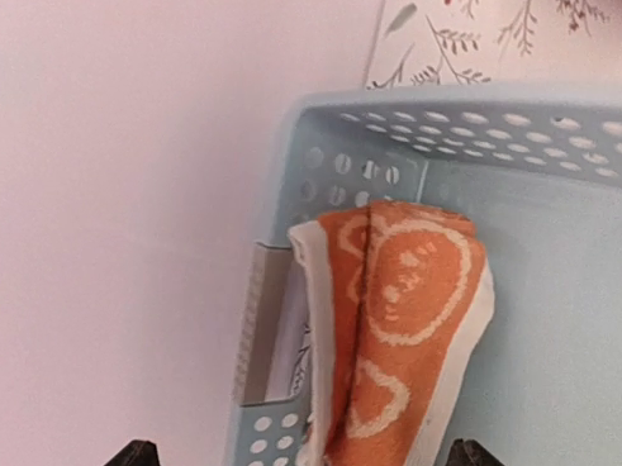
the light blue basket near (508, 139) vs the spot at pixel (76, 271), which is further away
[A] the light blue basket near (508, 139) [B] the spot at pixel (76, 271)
[B] the spot at pixel (76, 271)
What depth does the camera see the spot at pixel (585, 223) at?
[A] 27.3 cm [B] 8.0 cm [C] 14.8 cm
[C] 14.8 cm
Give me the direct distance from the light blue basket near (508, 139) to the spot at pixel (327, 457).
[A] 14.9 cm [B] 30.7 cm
[A] 14.9 cm
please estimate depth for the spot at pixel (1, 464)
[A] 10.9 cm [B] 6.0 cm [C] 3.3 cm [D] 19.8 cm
[D] 19.8 cm
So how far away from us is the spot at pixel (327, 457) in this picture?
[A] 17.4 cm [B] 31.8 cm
[A] 17.4 cm
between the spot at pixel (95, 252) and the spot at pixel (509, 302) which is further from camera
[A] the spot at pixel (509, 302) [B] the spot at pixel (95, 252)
[B] the spot at pixel (95, 252)
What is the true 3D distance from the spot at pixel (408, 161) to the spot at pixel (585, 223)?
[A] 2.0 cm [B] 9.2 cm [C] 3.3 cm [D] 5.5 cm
[B] 9.2 cm
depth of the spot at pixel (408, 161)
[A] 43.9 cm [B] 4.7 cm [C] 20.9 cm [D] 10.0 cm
[C] 20.9 cm
